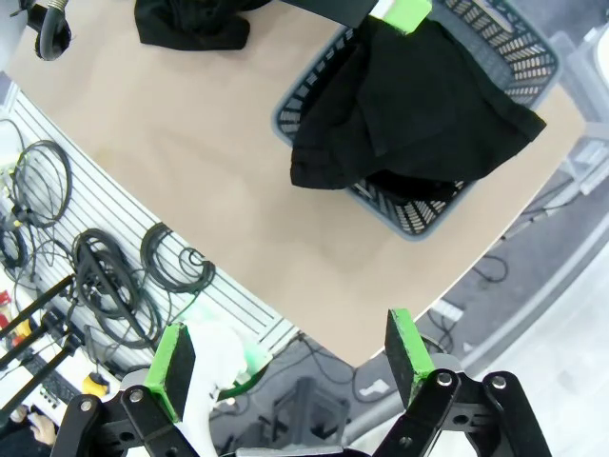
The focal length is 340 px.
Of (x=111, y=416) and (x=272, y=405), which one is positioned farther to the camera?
(x=272, y=405)

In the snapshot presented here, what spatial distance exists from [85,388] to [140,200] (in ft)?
2.178

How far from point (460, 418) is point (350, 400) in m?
1.910

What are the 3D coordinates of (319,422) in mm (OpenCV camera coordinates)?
(85, 1075, 1793)

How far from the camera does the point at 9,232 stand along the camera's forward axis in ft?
2.570

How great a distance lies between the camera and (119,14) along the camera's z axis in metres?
0.451

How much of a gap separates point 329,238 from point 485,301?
1299 millimetres

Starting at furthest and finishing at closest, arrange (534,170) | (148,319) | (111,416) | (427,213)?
(148,319), (534,170), (427,213), (111,416)

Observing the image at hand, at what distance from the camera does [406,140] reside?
30.0 cm

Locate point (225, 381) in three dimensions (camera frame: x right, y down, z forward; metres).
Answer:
(-0.173, 0.323, 0.707)

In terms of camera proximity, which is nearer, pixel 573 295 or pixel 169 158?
pixel 169 158

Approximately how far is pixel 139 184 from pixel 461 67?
51.8 cm

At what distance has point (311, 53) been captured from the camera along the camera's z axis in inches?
17.51

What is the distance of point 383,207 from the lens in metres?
0.420

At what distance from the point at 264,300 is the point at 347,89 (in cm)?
37.3

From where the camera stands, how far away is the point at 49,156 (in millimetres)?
704

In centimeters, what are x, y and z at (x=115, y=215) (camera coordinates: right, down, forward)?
(-44.6, -4.6, 73.4)

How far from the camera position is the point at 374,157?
0.997 ft

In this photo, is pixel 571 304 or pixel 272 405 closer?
pixel 571 304

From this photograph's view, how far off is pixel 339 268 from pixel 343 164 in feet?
0.843

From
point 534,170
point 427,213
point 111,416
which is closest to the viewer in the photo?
point 111,416

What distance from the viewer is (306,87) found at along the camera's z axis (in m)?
0.363

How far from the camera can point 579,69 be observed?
0.987 meters
